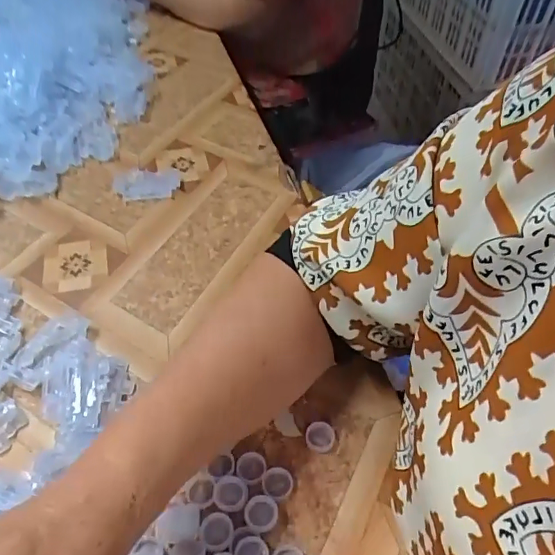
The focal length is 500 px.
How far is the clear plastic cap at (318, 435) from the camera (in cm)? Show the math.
Edges: (320, 421), (320, 453)
Actual size ≈ 2.3 cm
Apparent size = 453 − 421 = 32 px
Depth = focal length × actual size / apparent size = 500 × 2.3 / 32 = 35.9 cm
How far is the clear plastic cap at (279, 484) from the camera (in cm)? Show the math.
Edges: (278, 466), (278, 501)
Actual size ≈ 2.3 cm
Apparent size = 501 − 466 = 35 px
Depth = focal length × actual size / apparent size = 500 × 2.3 / 35 = 32.9 cm
